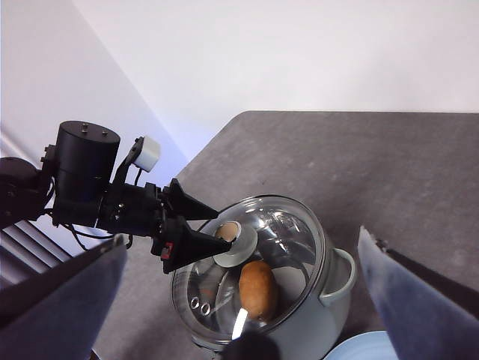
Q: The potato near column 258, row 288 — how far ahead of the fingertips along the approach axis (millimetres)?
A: Close to 271 mm.
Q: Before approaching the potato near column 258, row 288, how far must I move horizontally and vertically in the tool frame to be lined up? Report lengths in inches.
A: The sideways and vertical offset from the gripper's axis to the potato near column 258, row 288 is 0.7 in right and 9.5 in down.
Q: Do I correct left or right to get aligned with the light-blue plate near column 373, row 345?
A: Hmm, right.
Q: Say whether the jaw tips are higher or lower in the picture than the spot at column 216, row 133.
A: In the picture, the jaw tips appear lower than the spot at column 216, row 133.
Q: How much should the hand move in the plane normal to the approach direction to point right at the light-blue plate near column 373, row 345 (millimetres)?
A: Aligning the claw with the light-blue plate near column 373, row 345 in the gripper's frame takes 167 mm right and 289 mm down.
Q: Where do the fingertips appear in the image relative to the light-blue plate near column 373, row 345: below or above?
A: The fingertips appear above the light-blue plate near column 373, row 345 in the image.
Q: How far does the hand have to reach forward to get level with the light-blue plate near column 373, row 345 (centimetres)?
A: The light-blue plate near column 373, row 345 is 21.8 cm ahead.
